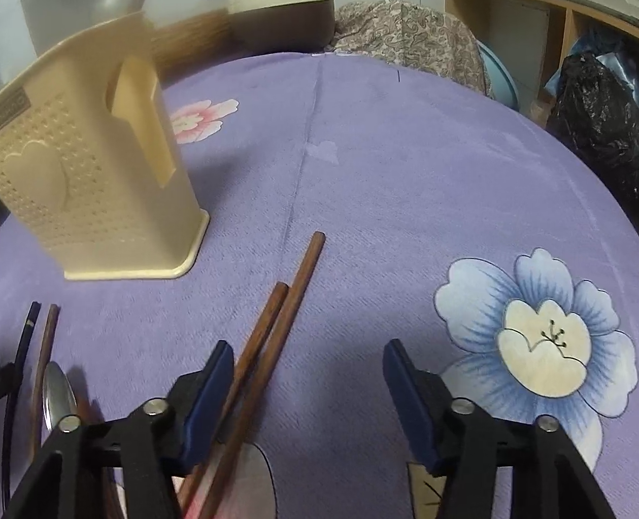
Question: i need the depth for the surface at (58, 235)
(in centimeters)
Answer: About 15.8cm.

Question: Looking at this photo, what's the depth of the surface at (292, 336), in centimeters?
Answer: About 15.3cm.

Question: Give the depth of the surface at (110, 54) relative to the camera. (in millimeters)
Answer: About 93mm.

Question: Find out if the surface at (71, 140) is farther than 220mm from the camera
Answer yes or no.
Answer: No.

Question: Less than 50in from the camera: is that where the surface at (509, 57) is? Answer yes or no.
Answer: Yes.

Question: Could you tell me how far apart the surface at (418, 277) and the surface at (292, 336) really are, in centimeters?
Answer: About 7.5cm.

